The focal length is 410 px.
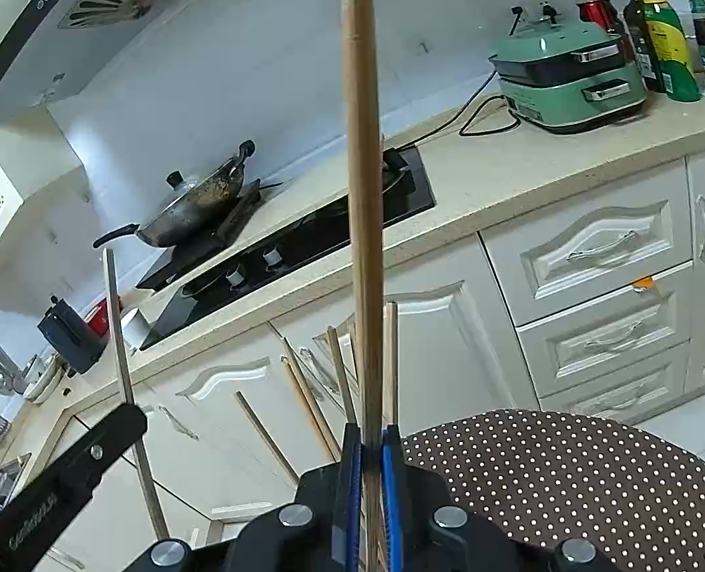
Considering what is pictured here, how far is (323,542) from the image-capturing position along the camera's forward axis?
0.069 metres

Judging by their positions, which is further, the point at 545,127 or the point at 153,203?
the point at 153,203

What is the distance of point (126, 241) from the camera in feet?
4.310

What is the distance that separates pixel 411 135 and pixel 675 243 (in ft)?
2.276

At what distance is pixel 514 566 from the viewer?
0.055 m

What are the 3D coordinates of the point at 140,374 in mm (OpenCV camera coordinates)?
(-487, 189, 836)

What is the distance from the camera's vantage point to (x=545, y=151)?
0.635 metres

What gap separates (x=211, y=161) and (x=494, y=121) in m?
0.790

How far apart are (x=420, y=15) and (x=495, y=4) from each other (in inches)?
7.79

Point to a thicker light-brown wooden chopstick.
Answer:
[362, 200]

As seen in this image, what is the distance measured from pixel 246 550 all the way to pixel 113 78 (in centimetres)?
135.1

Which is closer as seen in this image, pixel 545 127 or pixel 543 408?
pixel 545 127

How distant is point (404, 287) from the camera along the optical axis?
670 millimetres

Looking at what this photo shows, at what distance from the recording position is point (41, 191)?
37.61 inches

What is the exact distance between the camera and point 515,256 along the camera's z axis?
0.622 metres

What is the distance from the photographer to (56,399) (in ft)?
3.508

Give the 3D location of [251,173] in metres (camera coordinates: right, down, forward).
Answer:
(-0.296, -0.335, 1.157)

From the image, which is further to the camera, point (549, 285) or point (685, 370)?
point (685, 370)
